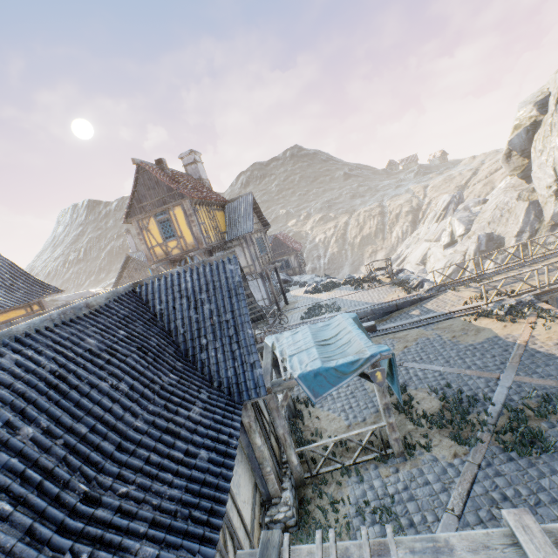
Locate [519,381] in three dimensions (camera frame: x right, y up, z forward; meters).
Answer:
(7.39, -3.15, 8.58)

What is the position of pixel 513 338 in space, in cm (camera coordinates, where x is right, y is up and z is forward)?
(895, -228, 1066)

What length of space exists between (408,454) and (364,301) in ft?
43.0

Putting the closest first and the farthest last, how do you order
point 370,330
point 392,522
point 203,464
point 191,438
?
point 203,464, point 191,438, point 392,522, point 370,330

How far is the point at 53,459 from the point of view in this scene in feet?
10.7

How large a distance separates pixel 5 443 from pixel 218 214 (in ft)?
62.7

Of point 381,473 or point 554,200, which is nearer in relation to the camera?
point 381,473

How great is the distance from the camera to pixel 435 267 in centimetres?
4003

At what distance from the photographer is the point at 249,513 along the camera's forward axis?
19.2 ft

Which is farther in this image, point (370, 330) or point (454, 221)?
point (454, 221)

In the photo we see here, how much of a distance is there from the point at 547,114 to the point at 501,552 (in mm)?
40026

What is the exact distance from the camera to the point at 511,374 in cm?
891

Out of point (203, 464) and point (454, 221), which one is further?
point (454, 221)

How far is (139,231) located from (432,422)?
17862 millimetres

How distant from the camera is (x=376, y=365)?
22.7 feet

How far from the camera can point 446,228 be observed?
41.9 meters

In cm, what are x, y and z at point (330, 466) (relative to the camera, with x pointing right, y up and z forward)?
(143, -523, 780)

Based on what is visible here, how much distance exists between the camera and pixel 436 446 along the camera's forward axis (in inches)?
290

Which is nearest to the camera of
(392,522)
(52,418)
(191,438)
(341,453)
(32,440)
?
(32,440)

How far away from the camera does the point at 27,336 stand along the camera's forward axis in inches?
174

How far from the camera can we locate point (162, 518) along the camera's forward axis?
10.6 ft

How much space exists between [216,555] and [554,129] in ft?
128

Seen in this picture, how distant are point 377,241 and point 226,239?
160 feet
